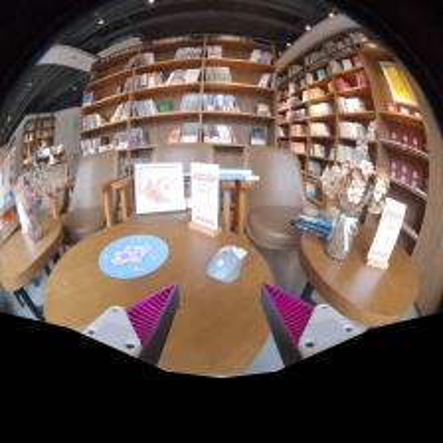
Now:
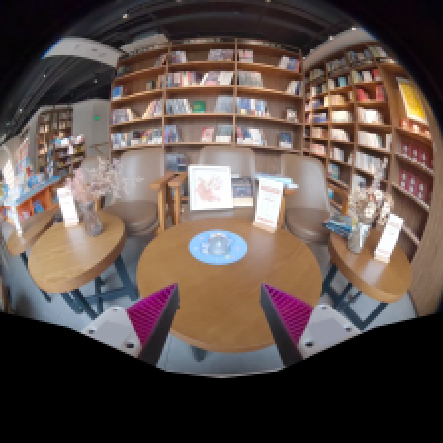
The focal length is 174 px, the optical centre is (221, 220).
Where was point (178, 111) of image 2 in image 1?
[144, 113]
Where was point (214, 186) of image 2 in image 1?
[163, 186]
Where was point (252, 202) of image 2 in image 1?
hidden
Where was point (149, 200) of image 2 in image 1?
[103, 206]
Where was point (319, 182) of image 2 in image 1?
[292, 176]
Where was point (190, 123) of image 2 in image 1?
[158, 125]
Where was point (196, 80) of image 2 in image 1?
[163, 79]
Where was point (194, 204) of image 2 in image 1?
[141, 207]
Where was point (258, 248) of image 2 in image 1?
[184, 257]
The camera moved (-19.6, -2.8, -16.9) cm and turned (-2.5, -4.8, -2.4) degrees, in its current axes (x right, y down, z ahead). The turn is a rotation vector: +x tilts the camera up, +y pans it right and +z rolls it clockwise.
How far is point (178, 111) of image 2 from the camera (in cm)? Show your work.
Match in image 1: (144, 113)
Lens distortion: too large to triangulate
Depth by eye ≈ 175.3 cm
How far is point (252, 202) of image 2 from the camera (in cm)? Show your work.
Match in image 1: hidden, so can't triangulate
Depth by eye ≈ 119.3 cm
